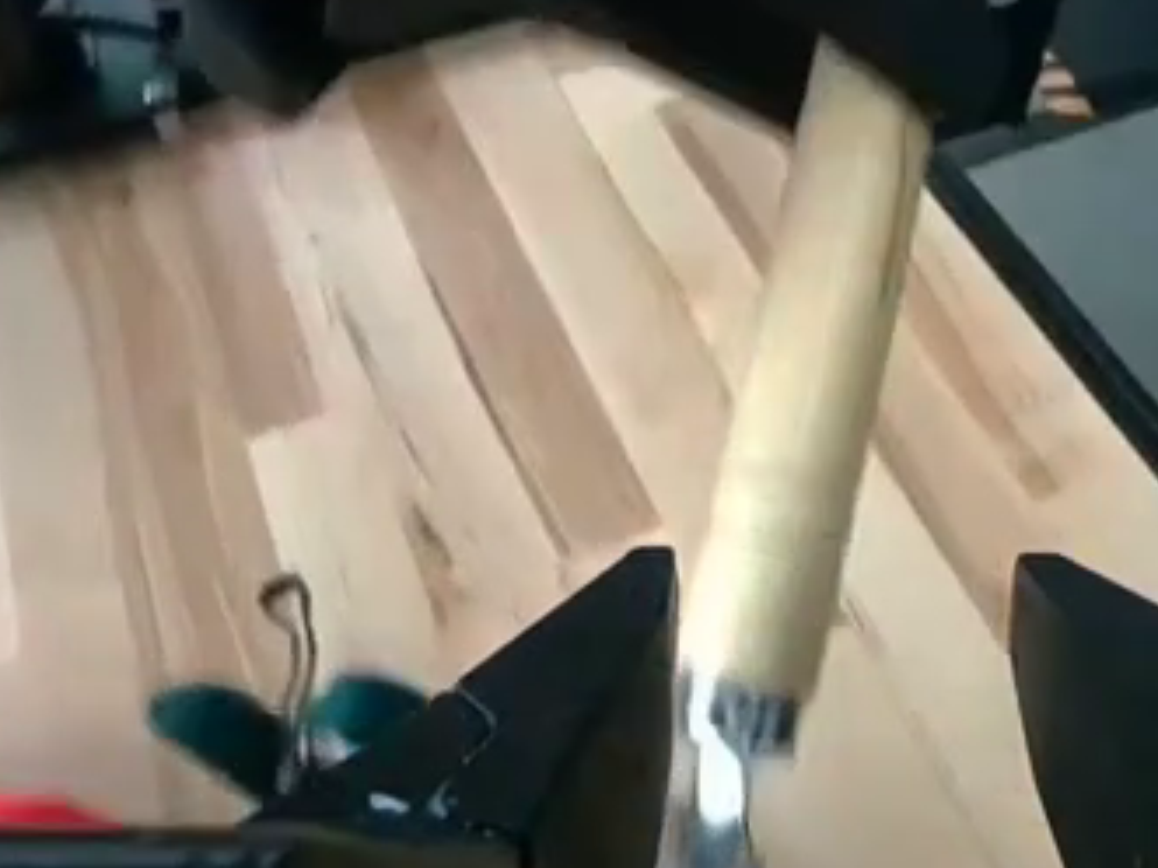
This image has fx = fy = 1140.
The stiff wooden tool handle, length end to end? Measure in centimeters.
7.3 cm
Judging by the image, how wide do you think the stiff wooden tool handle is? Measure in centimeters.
1.5 cm
